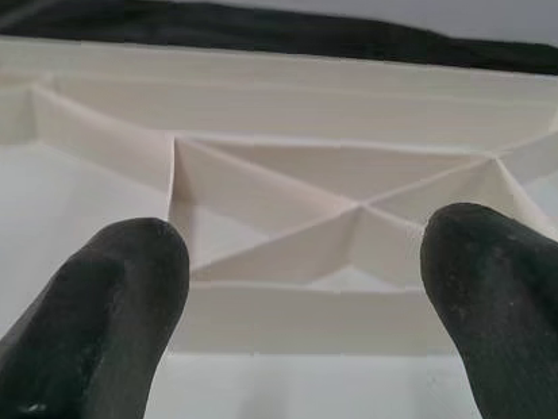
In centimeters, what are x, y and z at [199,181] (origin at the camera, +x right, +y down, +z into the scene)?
(-3.9, -1.3, 26.3)

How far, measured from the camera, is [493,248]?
0.270 feet

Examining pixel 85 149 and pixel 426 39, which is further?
pixel 426 39

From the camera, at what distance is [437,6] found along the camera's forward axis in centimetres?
56.3

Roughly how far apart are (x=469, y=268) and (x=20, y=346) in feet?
0.213

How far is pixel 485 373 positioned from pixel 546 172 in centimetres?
27.4

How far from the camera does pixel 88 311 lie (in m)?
0.065

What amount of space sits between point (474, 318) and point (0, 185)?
24.4 centimetres

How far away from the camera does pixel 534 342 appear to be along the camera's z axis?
69mm

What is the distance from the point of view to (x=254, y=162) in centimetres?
26.8

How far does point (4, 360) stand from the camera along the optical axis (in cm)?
6.0

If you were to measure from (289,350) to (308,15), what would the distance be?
1.400ft

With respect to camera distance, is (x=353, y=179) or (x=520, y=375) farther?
(x=353, y=179)

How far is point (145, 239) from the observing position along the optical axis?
0.090 m

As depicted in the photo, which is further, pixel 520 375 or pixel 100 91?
pixel 100 91

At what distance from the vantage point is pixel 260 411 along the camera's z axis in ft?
0.593

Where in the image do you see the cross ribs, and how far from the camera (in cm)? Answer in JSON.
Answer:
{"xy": [347, 208], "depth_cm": 23.7}

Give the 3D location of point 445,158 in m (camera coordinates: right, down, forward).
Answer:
(0.087, -0.027, 0.290)
